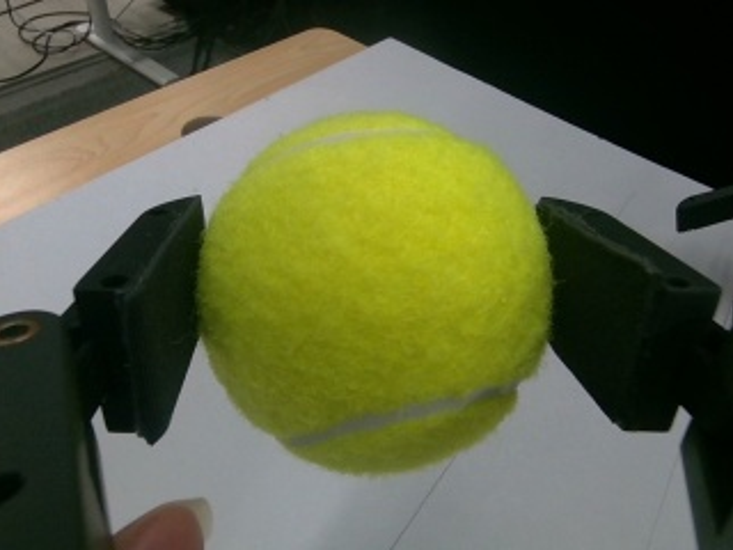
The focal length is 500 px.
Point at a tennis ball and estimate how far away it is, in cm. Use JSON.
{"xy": [374, 283], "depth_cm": 7.9}
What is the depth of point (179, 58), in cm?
184.7
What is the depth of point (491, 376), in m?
0.086
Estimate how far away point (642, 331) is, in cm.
8.0
